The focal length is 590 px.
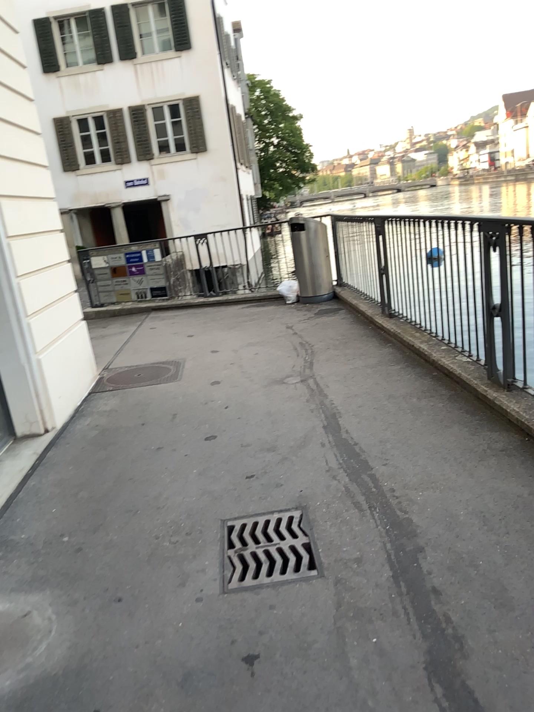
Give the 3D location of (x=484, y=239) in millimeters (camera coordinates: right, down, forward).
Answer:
(1251, -665, 3432)

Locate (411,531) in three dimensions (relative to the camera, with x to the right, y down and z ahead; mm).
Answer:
(602, 744, 2484)

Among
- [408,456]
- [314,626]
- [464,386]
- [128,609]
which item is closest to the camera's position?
[314,626]

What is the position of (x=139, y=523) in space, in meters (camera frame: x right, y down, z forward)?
(-0.62, 0.82, 2.86)

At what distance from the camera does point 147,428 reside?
411 centimetres

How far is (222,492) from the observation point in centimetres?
307

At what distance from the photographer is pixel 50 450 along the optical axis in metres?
3.91

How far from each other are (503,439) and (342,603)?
4.94 ft

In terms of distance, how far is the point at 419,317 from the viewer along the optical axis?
4.97m

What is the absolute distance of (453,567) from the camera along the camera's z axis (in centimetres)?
221

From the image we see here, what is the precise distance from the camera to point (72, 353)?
4.96 m

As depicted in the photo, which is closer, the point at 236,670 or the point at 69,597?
the point at 236,670

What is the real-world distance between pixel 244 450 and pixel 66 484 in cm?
104

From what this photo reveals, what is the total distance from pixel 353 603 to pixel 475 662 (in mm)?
466

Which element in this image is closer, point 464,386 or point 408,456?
point 408,456

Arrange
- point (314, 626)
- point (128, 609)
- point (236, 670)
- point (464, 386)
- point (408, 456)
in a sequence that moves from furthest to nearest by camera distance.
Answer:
point (464, 386), point (408, 456), point (128, 609), point (314, 626), point (236, 670)

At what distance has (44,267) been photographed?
468 cm

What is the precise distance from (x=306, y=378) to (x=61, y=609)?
2813mm

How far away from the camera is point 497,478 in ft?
9.12

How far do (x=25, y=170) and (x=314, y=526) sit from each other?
11.1ft

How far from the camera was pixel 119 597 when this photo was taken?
2.32 meters

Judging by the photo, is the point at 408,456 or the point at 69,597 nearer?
the point at 69,597

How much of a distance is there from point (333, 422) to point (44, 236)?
2768mm
